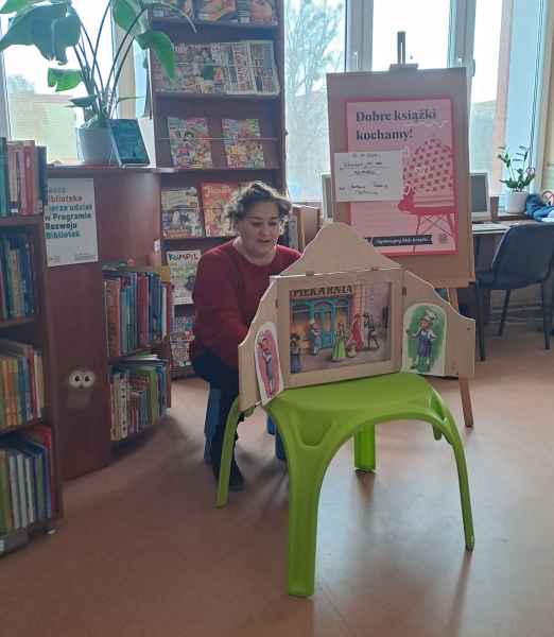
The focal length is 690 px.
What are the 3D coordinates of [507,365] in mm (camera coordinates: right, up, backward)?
(1292, -264, -3855)

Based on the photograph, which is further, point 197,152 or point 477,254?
point 477,254

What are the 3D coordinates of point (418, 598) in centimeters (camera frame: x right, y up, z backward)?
(37, -74, -181)

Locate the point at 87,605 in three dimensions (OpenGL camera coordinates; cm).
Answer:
(-49, -74, -179)

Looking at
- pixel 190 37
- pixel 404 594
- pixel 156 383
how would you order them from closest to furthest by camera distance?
pixel 404 594 → pixel 156 383 → pixel 190 37

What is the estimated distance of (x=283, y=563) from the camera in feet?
6.48

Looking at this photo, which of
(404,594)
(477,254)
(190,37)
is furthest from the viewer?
(477,254)

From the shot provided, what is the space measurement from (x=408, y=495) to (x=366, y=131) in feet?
4.39

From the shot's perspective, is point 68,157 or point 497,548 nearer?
point 497,548

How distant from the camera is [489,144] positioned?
4.86 metres

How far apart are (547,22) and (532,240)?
1.77 metres

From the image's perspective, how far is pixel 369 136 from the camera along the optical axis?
2.60m

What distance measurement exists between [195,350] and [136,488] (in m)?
0.53

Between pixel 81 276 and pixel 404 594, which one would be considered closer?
pixel 404 594

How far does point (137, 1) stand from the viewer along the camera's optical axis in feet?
8.89

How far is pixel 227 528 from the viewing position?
216 cm

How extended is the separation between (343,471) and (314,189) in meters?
2.37

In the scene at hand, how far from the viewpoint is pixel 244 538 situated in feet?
6.88

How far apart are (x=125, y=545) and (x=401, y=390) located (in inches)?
37.4

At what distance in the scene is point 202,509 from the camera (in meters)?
2.29

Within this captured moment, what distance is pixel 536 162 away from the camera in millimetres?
4957

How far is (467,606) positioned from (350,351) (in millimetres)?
783

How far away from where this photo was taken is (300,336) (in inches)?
81.4
